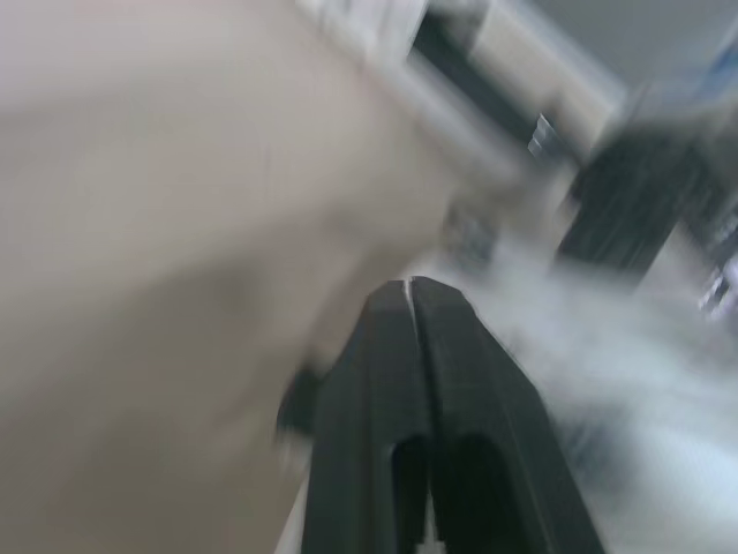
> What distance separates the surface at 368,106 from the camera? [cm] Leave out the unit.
27.8
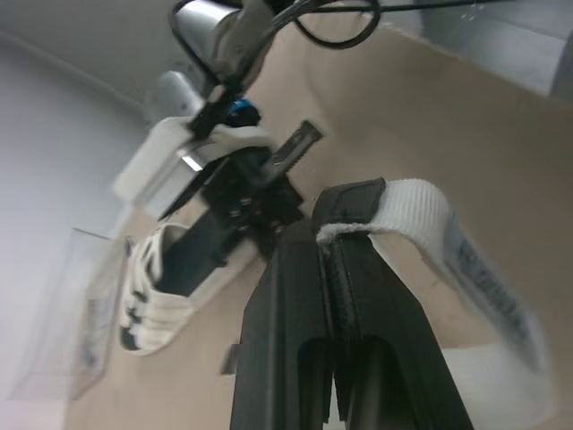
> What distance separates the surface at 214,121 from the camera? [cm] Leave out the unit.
18.6
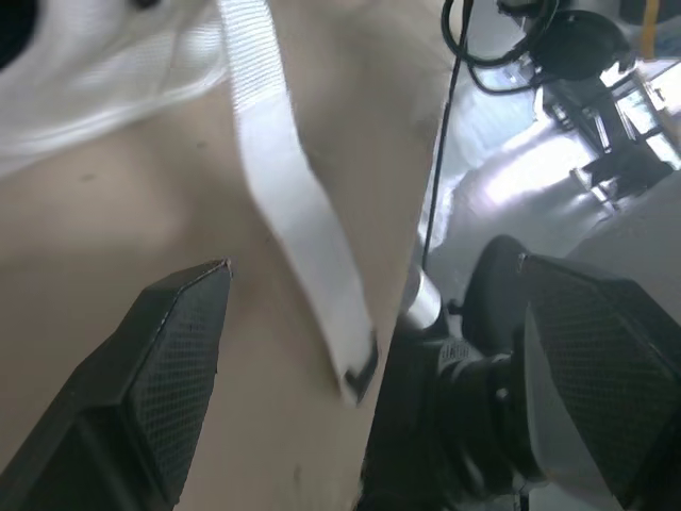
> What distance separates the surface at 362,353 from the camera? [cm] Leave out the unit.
15.8
